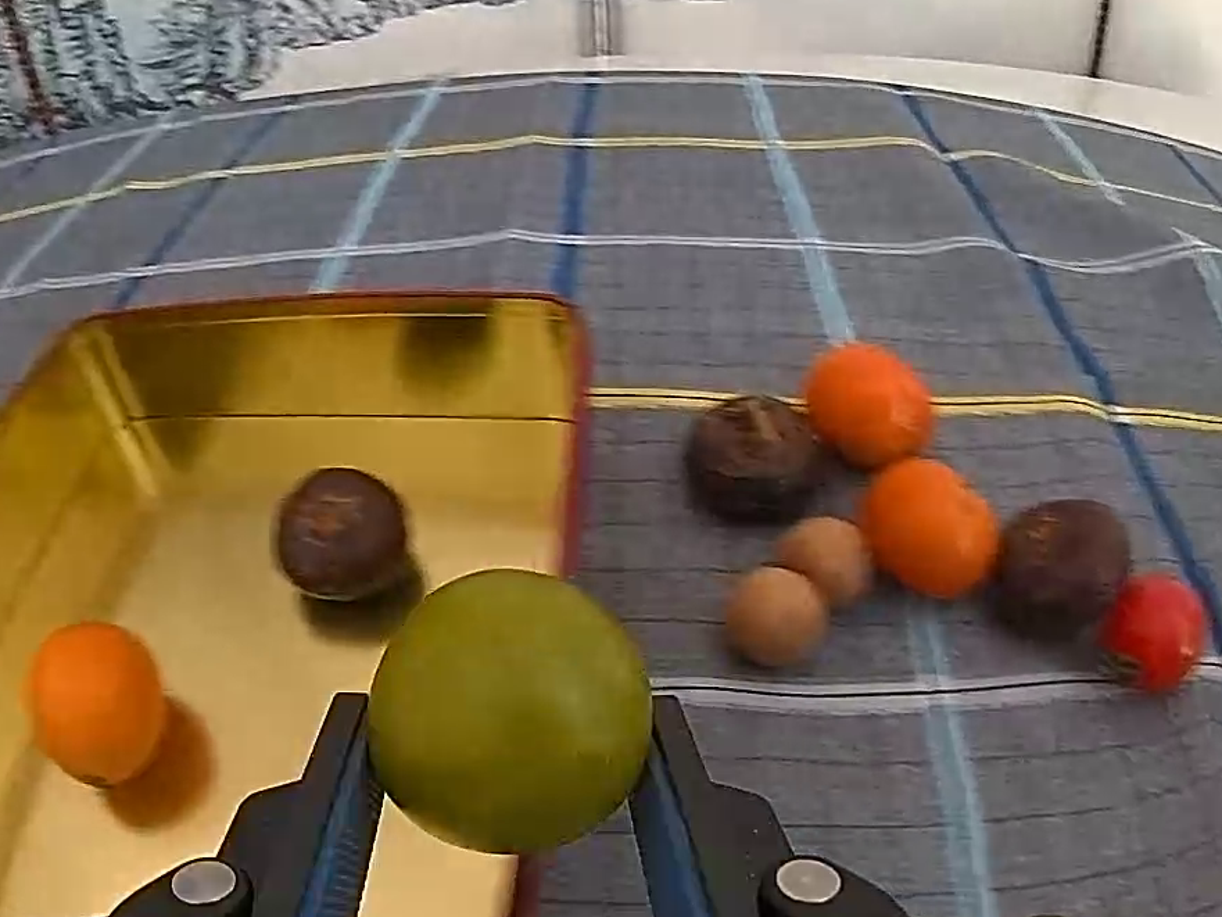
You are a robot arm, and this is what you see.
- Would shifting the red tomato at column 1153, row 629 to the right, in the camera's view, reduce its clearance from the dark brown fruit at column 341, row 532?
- no
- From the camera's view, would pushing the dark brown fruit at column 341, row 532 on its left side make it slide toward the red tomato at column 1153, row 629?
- yes
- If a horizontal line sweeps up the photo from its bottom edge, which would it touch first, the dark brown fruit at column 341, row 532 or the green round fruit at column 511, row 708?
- the green round fruit
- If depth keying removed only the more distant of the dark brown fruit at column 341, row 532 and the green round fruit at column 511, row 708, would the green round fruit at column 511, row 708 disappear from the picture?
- no
